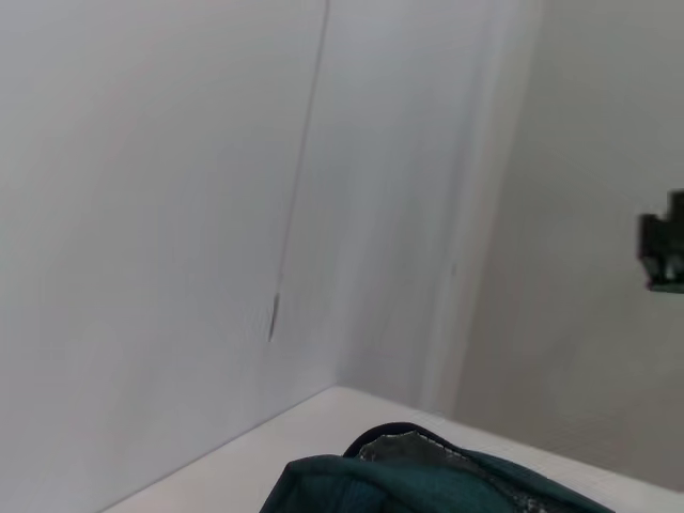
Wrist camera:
3D distance between the surface at (658, 313) and the surface at (357, 375)	3 feet.
the surface at (579, 210) z distance from camera	5 feet.
viewer distance to the surface at (357, 375)	3 feet.
depth reading for the surface at (658, 313)	5 feet.
camera depth of the surface at (472, 152)	4 feet.
